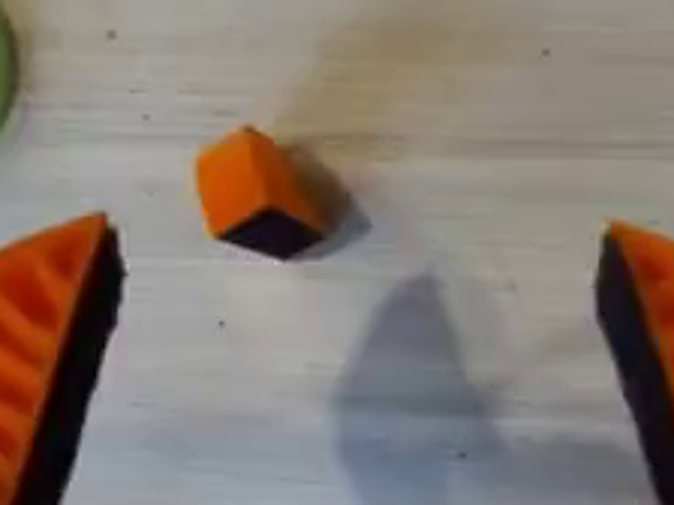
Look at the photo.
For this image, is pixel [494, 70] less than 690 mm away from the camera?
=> yes
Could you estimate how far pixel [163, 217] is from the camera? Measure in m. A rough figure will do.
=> around 0.40 m
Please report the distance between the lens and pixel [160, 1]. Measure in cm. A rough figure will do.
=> around 41 cm
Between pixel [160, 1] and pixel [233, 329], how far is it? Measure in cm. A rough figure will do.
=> around 13 cm
